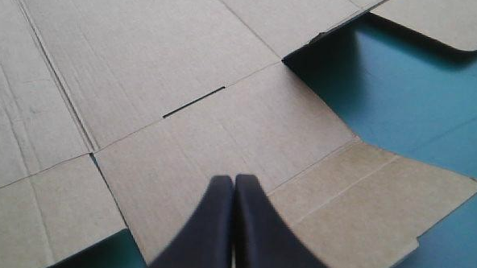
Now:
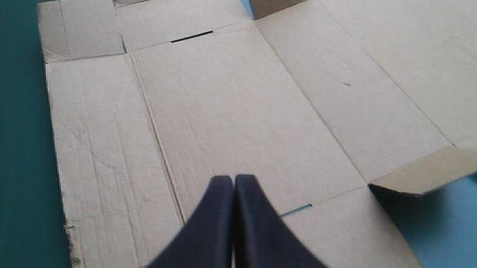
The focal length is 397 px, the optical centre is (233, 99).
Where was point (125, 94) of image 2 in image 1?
[4, 15]
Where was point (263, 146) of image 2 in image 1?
[167, 42]
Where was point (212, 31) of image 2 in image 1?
out of view
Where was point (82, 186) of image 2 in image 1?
out of view
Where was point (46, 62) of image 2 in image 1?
out of view
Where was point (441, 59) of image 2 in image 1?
out of view
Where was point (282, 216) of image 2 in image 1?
[193, 102]
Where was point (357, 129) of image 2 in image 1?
[266, 12]
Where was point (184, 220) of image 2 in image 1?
[81, 124]
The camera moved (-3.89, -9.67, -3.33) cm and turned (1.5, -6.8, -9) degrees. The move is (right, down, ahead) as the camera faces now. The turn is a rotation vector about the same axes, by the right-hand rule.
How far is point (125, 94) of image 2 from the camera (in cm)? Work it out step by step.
Same point in image 1: (4, 15)
Lens distortion: small
Without the rotation = (4, 15) rotated by (-1.5, 6.8, 9) degrees = (78, 1)
Parallax in y = 1 - 94 = -93 px
Pixels from centre = 1 - 99 = -98 px
Depth = (focal length * move down - pixels from centre * move ahead) / parallax = (397 * (-9.67) - (-98) * (-3.33)) / (-93) = (-3838.99 - 326.34) / (-93) = -4165.33 / (-93) = 44.8 cm
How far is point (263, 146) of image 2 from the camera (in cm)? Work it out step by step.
Same point in image 1: (167, 42)
Lens distortion: small
Without the rotation = (167, 42) rotated by (-1.5, 6.8, 9) degrees = (223, 47)
Parallax in y = 47 - 146 = -99 px
Pixels from centre = 47 - 99 = -52 px
Depth = (focal length * move down - pixels from centre * move ahead) / parallax = (397 * (-9.67) - (-52) * (-3.33)) / (-99) = (-3838.99 - 173.16) / (-99) = -4012.15 / (-99) = 40.5 cm
